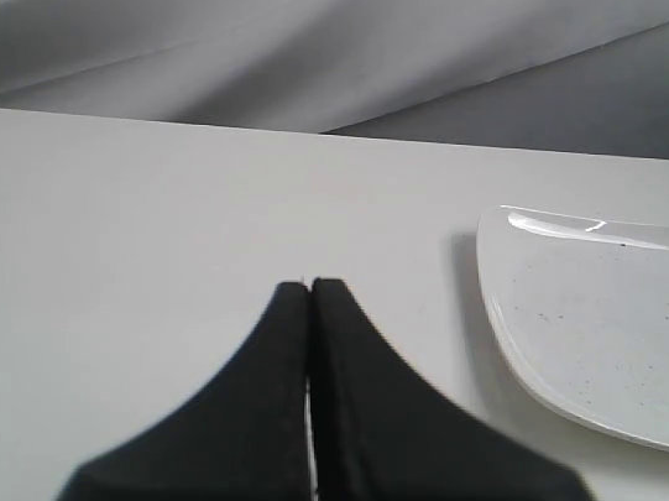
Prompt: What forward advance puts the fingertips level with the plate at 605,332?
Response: 236 mm

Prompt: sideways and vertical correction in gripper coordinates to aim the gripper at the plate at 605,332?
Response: Right 190 mm, down 154 mm

